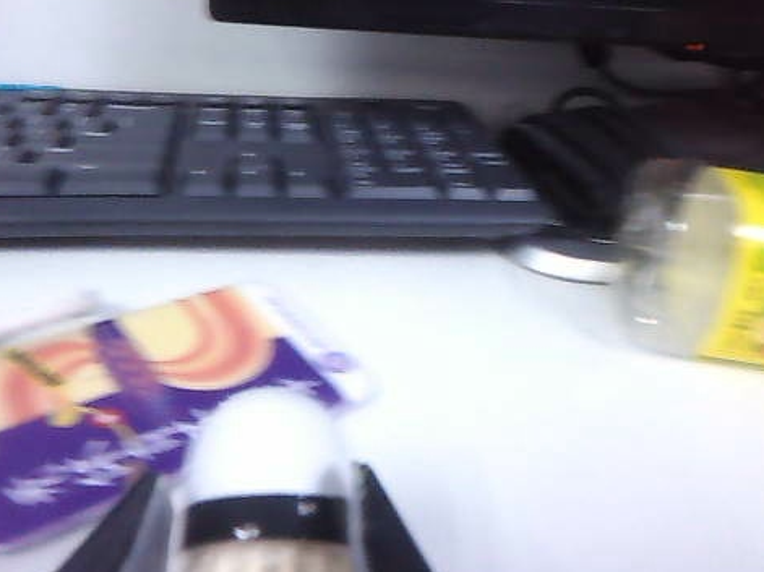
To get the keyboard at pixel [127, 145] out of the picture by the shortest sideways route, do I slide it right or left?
Left.
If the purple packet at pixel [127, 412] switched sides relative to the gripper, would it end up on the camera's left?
No.
